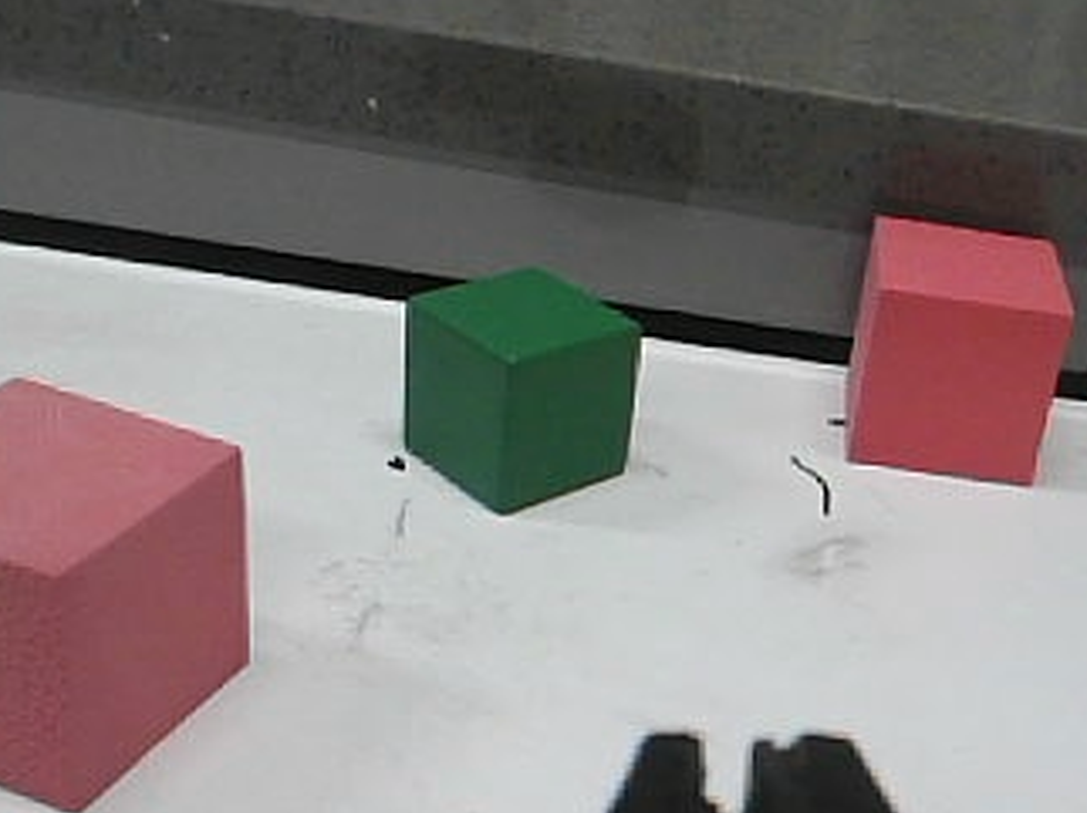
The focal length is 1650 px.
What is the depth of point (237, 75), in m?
0.540
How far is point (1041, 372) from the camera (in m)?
0.497
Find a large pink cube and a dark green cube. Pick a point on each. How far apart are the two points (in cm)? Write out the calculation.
Large pink cube: at (32, 592), depth ≈ 31.4 cm
Dark green cube: at (518, 389), depth ≈ 44.2 cm
Offset across the image ≈ 8.5 cm
Depth offset = 44.2 − 31.4 = 12.8 cm
Total distance = √(offset across the image² + depth offset²) = √(8.5² + 12.8²) = 15.4 cm
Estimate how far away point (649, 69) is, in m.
0.530
